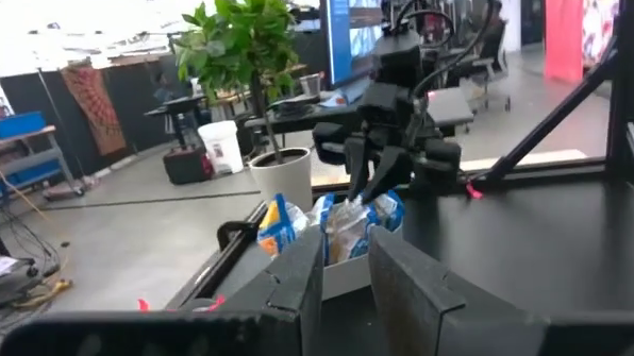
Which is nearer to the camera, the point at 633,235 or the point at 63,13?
the point at 633,235

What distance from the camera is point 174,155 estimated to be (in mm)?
3873

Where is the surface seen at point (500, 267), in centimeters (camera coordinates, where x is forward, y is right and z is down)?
(48.2, 25.7, 12.5)

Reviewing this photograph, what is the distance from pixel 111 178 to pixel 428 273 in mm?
5611

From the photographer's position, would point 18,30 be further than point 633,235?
Yes

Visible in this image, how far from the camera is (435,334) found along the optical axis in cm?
5.8

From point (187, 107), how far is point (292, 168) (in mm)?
3647

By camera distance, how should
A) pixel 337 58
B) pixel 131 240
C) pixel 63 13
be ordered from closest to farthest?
pixel 337 58 → pixel 131 240 → pixel 63 13

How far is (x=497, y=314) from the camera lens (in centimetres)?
5.6

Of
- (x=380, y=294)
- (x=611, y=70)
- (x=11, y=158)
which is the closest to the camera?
(x=380, y=294)

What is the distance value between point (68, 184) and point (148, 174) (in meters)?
0.908

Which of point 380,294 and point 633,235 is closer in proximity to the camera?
point 380,294

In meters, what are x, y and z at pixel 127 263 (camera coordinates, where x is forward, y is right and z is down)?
(2.479, -1.385, 0.620)

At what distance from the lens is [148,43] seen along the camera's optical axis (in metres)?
5.010

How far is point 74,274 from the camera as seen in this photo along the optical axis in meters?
2.456

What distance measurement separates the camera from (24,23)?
4028 millimetres

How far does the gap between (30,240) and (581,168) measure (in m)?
4.004

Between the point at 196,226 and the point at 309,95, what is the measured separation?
181.2cm

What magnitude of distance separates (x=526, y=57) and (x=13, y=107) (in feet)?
21.712

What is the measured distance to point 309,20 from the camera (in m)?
1.276

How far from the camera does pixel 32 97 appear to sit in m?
4.020

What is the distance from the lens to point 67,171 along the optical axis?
410.7cm

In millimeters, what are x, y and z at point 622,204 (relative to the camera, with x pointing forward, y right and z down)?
(563, 502, 44)
